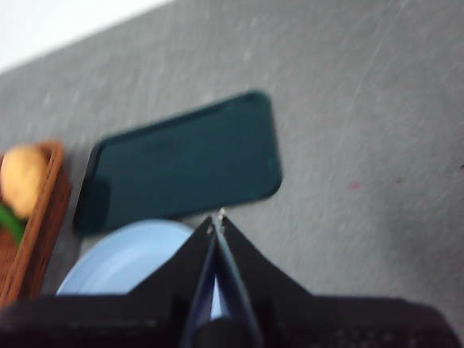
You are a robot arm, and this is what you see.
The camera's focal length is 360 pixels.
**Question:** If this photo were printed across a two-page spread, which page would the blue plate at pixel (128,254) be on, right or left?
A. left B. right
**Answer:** A. left

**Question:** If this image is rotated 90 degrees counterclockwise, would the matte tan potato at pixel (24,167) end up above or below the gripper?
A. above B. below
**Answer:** B. below

